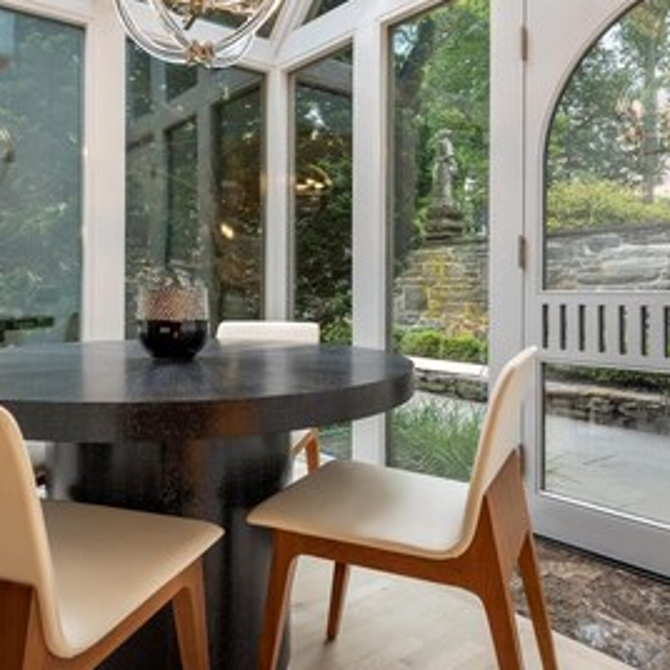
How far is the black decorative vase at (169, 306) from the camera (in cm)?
186.6
